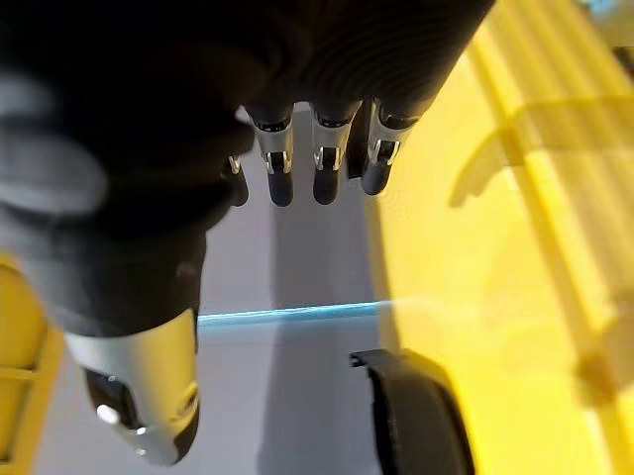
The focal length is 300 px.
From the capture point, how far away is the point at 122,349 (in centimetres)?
8.1

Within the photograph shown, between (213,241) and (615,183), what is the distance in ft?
3.612

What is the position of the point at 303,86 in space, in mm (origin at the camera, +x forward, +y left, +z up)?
(65, 1, 35)

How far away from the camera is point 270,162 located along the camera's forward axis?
0.145 metres

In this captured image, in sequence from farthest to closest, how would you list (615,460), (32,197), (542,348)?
(542,348) → (615,460) → (32,197)

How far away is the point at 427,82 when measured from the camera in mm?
74

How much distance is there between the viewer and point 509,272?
0.188 m

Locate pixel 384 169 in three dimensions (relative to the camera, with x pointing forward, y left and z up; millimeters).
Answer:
(152, -38, 39)

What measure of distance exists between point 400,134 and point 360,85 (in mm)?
57

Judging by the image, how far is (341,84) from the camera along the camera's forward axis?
0.224ft

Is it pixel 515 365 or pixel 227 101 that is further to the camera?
pixel 515 365

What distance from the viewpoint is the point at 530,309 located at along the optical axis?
17.2cm

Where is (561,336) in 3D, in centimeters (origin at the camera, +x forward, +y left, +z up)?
(15.2, -12.8, -4.7)

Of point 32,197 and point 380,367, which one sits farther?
point 380,367

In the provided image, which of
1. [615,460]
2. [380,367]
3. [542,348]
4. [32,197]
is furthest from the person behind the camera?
[380,367]

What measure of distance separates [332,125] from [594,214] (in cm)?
13.3

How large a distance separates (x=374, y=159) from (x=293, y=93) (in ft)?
0.282

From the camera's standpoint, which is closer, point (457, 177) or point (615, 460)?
point (615, 460)

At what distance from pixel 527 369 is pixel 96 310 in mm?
215

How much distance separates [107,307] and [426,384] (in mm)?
251

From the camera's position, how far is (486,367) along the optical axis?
0.699ft

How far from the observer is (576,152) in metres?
0.155

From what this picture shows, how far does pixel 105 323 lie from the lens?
0.074 metres
